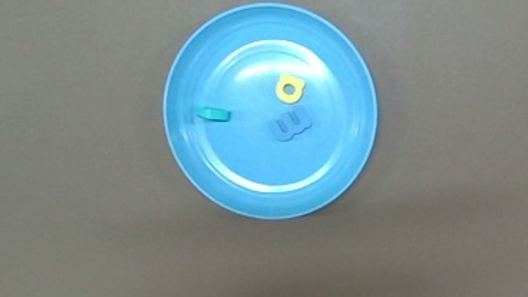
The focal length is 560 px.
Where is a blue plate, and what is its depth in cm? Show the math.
Pixel: (271, 112)
Edge pixels: (270, 3), (270, 218)
Size in pixels = 218 - 3 = 215 px
Real size ≈ 19.7 cm
Depth = focal length × real size / size in pixels = 560 × 19.7 / 215 = 51.3 cm
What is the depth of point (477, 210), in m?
0.565
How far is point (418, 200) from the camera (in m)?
0.560
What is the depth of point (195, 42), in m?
0.504
